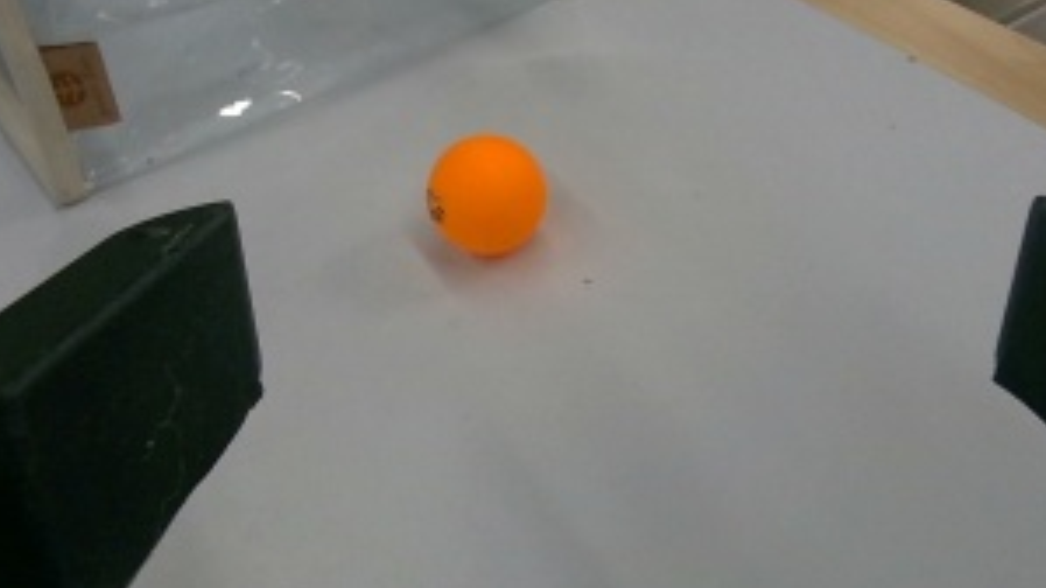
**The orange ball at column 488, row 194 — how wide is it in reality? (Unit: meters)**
Around 0.039 m, I'd say.

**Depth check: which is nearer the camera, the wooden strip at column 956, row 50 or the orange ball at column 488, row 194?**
The orange ball is nearer.

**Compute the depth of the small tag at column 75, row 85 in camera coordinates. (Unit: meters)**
0.261 m or so.

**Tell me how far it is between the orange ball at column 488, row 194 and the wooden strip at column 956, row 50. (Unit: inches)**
11.2 in

